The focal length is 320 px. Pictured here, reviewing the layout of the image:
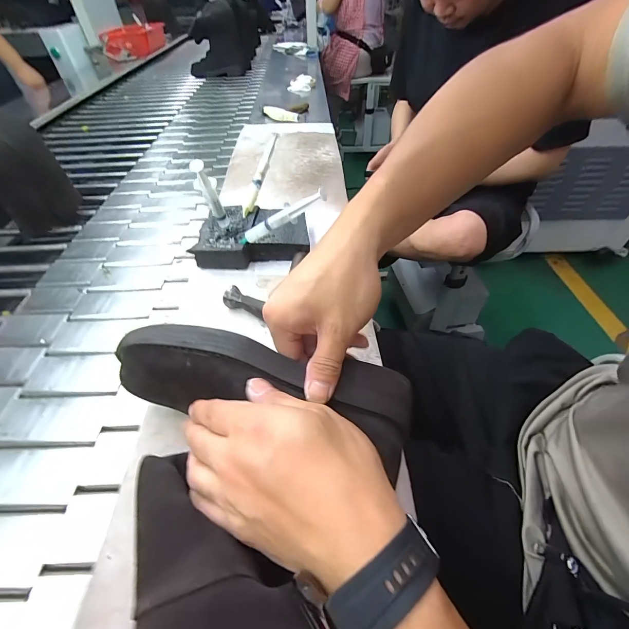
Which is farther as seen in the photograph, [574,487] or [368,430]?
[574,487]

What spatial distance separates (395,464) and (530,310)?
60.90 inches

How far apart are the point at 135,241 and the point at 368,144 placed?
221.6 cm

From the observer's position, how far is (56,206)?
0.669m

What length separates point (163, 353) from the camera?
10.23 inches

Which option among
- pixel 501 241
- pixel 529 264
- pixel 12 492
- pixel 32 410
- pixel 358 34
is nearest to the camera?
pixel 12 492

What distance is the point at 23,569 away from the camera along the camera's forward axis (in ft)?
0.938

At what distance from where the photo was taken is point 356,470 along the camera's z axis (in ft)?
0.549

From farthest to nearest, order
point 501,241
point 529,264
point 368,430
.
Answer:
point 529,264
point 501,241
point 368,430

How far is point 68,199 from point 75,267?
9.29 inches

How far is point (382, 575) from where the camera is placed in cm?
14.1

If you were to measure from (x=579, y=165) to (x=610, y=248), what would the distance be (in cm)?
54.5

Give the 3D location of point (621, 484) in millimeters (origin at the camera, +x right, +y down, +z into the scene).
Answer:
(237, 131, 246)

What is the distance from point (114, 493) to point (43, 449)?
4.22 inches

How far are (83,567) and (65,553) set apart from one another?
24 mm

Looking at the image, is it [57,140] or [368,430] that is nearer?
[368,430]

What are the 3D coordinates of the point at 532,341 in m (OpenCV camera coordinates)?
(0.332, 0.042, 0.486)

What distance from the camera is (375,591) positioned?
13.8 centimetres

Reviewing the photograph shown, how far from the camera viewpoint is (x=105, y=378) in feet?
1.380

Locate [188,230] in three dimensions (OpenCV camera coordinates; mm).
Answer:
(-252, -167, 635)

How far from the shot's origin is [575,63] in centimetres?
23.8

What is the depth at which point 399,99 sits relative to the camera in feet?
2.945

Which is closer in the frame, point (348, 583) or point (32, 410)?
point (348, 583)
